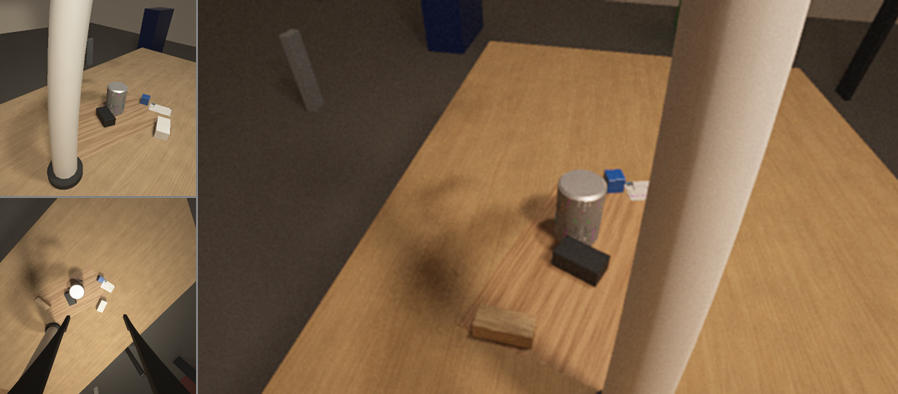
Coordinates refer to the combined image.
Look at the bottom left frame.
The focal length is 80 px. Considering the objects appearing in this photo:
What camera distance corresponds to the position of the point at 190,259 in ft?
1.993

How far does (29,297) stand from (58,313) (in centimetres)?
18.2

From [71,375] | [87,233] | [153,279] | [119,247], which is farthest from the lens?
[71,375]

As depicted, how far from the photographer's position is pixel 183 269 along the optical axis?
2.027 feet

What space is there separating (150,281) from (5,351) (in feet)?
3.455

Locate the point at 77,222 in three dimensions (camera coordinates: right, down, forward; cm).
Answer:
(-10.5, -36.6, 40.7)

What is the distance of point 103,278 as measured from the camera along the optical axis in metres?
0.475

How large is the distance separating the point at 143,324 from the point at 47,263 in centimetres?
80.9

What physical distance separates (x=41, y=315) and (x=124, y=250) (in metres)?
0.630

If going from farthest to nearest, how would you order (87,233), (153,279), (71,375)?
(71,375) → (153,279) → (87,233)

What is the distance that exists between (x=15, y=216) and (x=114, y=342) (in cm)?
165.1

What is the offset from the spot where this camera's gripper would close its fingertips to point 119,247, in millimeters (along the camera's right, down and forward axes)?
(127, -314, 359)

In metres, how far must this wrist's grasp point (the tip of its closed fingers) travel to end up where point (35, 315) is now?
0.522

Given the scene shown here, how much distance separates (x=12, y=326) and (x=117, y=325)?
0.662 meters

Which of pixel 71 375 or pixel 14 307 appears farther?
pixel 71 375

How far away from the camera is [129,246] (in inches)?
19.29

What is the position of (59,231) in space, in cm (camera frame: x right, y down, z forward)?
(-18.8, -31.8, 40.2)

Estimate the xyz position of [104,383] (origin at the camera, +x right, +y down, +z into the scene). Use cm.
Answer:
(14.6, 210.2, 193.7)

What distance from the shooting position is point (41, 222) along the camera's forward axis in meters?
0.379

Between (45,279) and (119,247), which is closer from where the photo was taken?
(45,279)

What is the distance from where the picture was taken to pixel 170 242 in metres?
0.538

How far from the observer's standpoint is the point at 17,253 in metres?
0.390

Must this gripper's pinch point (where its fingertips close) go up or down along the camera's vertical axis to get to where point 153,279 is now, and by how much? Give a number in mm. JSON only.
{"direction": "up", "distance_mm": 147}

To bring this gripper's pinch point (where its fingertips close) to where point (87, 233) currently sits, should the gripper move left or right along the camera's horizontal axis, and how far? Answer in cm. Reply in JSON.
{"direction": "left", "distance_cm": 5.3}

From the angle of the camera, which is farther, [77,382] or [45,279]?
[77,382]

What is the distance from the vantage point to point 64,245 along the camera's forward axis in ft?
1.378

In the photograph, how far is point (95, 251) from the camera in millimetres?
459
